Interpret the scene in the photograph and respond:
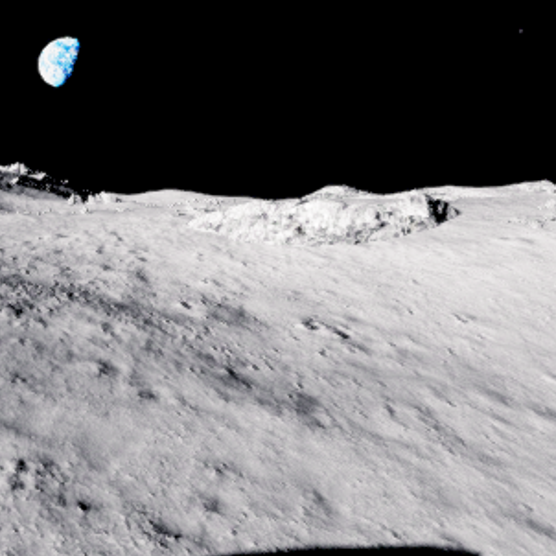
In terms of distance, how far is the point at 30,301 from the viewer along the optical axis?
19.2 m

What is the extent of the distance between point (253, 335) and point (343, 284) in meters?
8.00

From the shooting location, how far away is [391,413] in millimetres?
15094

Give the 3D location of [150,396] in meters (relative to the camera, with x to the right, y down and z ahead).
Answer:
(-2.94, 2.63, 13.75)

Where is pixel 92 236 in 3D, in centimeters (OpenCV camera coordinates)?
(-1103, -254, 3451)

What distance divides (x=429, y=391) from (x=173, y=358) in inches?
275

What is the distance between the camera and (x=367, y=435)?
13817mm

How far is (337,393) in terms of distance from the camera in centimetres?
1577

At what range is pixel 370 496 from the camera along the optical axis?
1156 centimetres

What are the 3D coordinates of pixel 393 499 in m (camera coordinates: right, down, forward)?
(2.08, 3.99, 11.56)

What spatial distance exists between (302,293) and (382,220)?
34.2ft

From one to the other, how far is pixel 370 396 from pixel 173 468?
6.36 m

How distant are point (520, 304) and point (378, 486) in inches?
564

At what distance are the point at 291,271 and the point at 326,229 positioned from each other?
16.3 ft

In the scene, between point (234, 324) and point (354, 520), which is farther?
point (234, 324)

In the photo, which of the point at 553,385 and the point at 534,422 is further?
the point at 553,385

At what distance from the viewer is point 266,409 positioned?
46.7ft

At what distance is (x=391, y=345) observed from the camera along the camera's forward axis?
19586 mm

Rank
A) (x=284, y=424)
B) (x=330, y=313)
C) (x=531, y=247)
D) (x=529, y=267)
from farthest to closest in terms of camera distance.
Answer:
(x=531, y=247)
(x=529, y=267)
(x=330, y=313)
(x=284, y=424)

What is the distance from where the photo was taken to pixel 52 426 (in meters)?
11.7

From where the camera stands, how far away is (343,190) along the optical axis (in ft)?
178

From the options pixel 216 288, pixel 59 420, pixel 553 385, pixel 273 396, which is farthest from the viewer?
pixel 216 288

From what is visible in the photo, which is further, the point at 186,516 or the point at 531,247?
the point at 531,247
